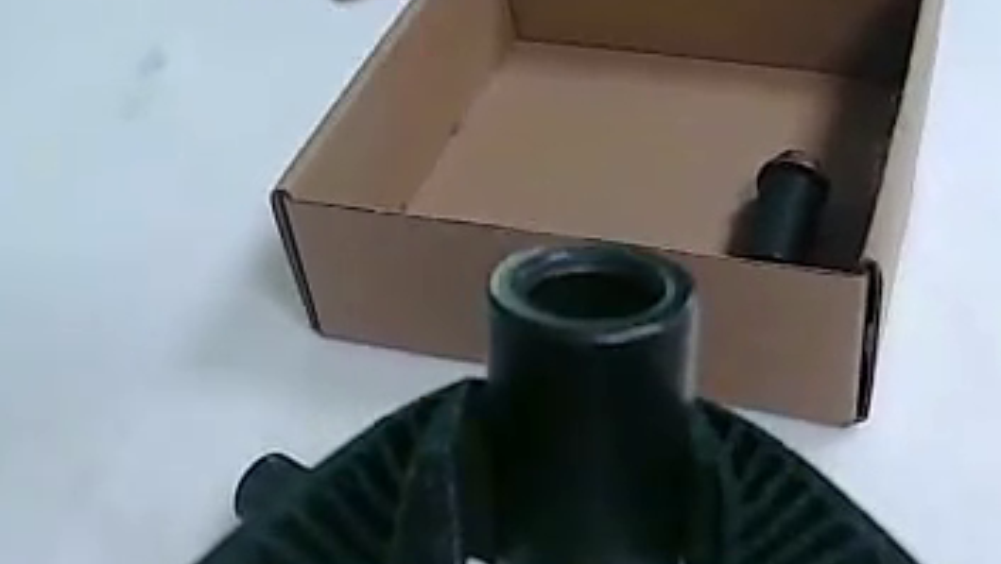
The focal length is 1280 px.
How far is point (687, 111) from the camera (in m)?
0.416
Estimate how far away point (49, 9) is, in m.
0.502
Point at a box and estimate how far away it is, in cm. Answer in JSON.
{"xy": [630, 143], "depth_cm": 40.5}
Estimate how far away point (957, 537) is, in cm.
28.8
